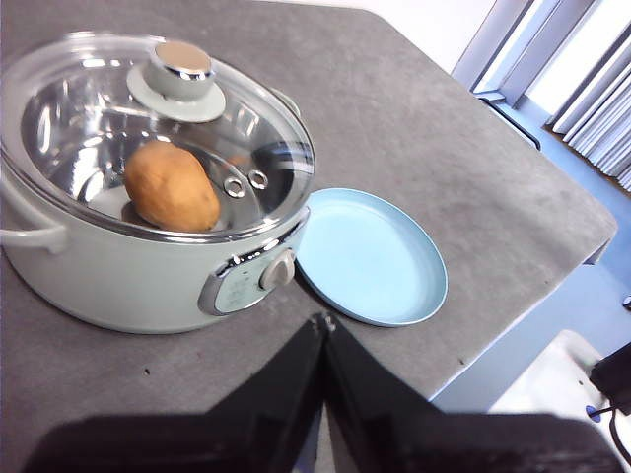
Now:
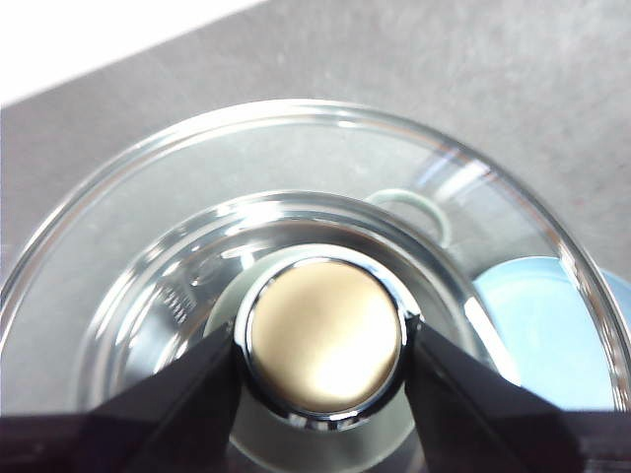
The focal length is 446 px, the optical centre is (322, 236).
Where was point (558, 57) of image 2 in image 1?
[408, 104]
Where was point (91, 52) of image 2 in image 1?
out of view
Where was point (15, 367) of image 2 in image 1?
out of view
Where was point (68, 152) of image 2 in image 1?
out of view
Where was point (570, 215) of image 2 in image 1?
[391, 186]
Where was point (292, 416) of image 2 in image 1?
moved
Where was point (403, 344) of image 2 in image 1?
moved
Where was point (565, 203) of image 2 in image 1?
[389, 180]
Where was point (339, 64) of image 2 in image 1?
[250, 52]
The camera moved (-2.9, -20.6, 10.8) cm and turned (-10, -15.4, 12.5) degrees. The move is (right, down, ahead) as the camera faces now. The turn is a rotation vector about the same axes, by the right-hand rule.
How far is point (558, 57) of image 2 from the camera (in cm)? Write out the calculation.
Match in image 1: (408, 104)
Lens distortion: small
Corrected for the turn = (408, 104) rotated by (10, 15.4, -12.5) degrees = (507, -36)
Shift in y = -36 − 57 = -93 px
Pixels from centre = -36 − 236 = -272 px
Depth = (focal length × move down − pixels from centre × move ahead) ÷ shift = (446 × (-20.6) − (-272) × 10.8) ÷ (-93) = (-9187.6 − (-2937.6)) ÷ (-93) = -6250 ÷ (-93) = 67.2 cm
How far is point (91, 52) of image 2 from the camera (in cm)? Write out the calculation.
Match in image 1: out of view, so can't triangulate
Depth by eye ≈ 59.9 cm
